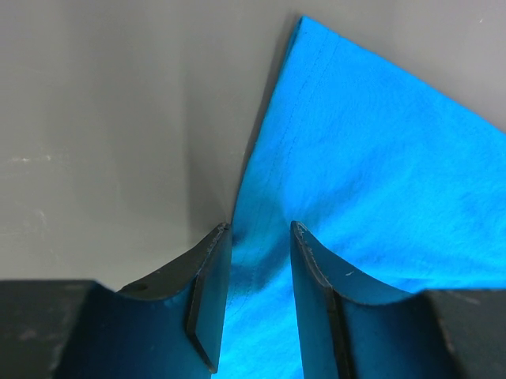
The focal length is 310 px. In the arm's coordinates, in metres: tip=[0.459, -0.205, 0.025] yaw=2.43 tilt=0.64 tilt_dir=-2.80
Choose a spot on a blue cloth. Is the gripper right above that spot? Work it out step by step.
Blue cloth: pixel (390, 171)
Spot straight below the gripper: (256, 226)
Error right in the image ~ 0.075 m
Error up in the image ~ 0.021 m
Image right, in the arm's axes = (cos(yaw), sin(yaw)) = (cos(2.43), sin(2.43)) = (-0.757, 0.653)
Image up, in the arm's axes = (-sin(yaw), cos(yaw)) = (-0.653, -0.757)
Move = error right * image right + error up * image up = 0.075 * (-0.757, 0.653) + 0.021 * (-0.653, -0.757) = (-0.070, 0.033) m
Goal = tip + move = (0.459, -0.205) + (-0.070, 0.033) = (0.389, -0.172) m
Distance to move = sqrt((-0.070)**2 + 0.033**2) = 0.077 m
Lined up (within 0.02 m)? 0.077 >= 0.02, so no
